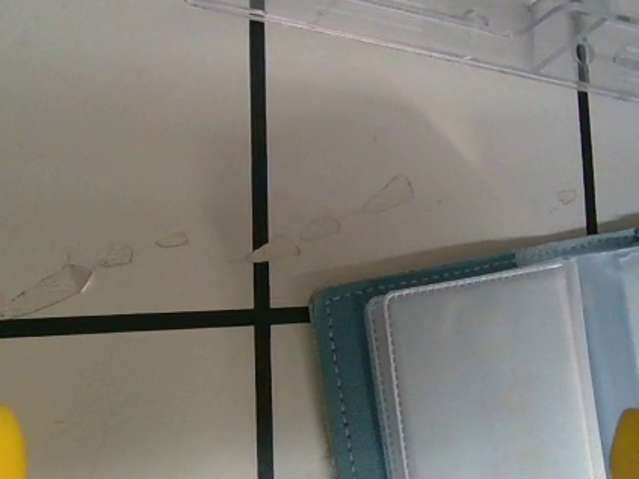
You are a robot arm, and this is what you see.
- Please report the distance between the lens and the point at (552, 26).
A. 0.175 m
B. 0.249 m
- A
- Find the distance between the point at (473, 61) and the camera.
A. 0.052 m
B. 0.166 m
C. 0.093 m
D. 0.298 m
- B
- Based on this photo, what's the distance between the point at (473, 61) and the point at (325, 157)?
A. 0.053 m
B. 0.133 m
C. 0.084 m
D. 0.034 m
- A
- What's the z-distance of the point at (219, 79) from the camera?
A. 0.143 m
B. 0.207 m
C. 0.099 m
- A
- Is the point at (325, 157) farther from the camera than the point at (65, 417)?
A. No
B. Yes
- B
